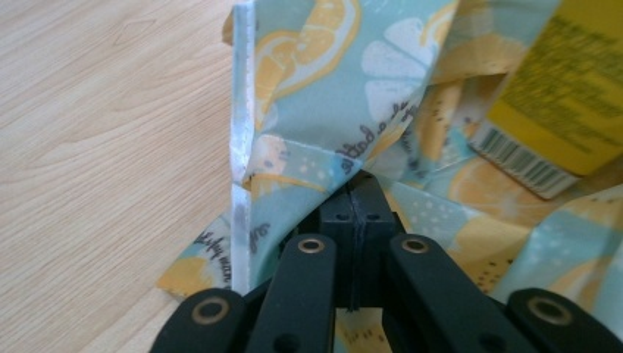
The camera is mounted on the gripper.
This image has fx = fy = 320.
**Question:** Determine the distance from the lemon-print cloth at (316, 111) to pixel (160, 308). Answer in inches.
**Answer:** 4.1 in

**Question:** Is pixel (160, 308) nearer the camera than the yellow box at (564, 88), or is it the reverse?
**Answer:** The yellow box at (564, 88)

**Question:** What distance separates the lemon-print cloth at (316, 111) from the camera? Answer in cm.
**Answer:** 10.3 cm

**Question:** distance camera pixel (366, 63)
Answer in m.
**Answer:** 0.104 m

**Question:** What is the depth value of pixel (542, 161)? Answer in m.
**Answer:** 0.131 m

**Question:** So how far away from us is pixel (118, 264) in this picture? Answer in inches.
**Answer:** 5.7 in

